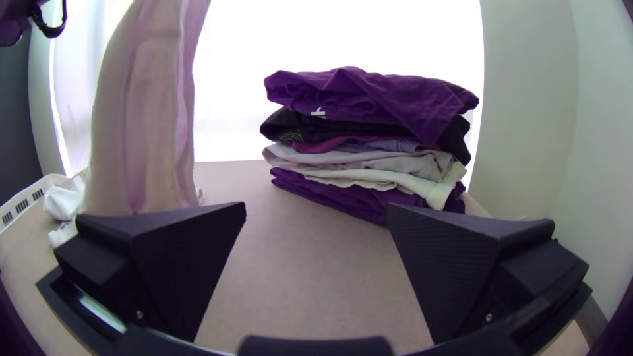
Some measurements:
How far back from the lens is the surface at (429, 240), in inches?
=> 2.7 in
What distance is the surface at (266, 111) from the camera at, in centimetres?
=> 61.7 cm
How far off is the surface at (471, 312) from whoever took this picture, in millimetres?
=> 40 mm
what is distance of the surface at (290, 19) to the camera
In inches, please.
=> 21.0 in
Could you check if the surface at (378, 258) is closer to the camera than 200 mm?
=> no
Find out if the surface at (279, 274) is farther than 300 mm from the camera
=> no
